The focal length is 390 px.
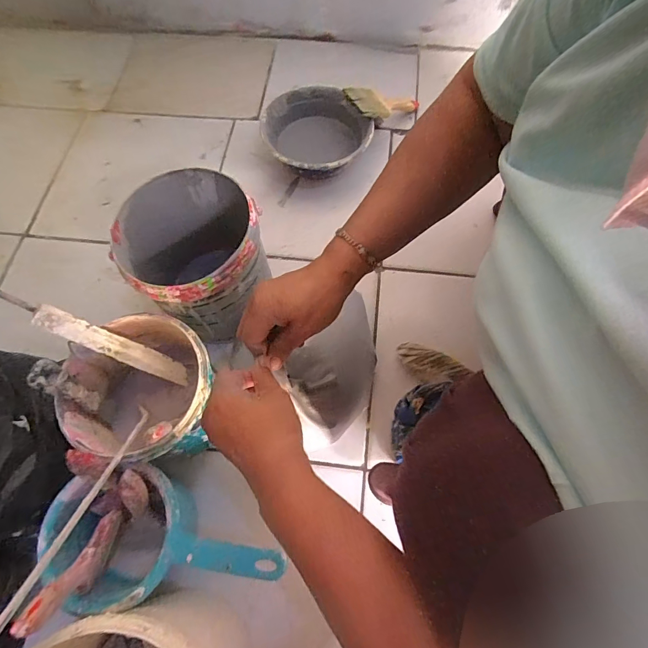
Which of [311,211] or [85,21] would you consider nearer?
[311,211]

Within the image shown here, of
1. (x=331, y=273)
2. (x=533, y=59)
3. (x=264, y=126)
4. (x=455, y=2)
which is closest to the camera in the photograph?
(x=533, y=59)

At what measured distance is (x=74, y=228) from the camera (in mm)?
697

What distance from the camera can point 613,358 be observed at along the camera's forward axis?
0.502 ft

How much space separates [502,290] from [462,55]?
863mm

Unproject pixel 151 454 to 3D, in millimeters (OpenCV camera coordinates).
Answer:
(-181, 137, 408)

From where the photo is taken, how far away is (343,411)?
475 millimetres

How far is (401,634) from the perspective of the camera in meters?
0.250

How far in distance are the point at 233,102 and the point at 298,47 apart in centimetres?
20.4

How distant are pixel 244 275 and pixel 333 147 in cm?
45.9

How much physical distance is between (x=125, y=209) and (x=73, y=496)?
1.138 ft

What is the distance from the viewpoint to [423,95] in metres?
0.890

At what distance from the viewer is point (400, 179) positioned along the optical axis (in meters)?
0.368

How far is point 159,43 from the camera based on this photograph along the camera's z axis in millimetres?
882

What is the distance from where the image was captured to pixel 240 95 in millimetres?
952

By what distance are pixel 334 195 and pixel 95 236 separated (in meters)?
0.433

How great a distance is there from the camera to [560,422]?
174 mm

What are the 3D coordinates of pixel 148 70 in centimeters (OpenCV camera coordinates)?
(-39.4, -56.8, 87.6)

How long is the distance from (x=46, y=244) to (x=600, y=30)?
789 millimetres

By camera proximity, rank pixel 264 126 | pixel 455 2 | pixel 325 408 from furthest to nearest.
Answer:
1. pixel 455 2
2. pixel 264 126
3. pixel 325 408

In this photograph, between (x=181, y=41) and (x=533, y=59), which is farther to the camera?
(x=181, y=41)

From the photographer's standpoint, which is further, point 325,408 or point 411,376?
point 411,376

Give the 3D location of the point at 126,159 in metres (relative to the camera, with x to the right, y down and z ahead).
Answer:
(-0.379, -0.316, 0.750)
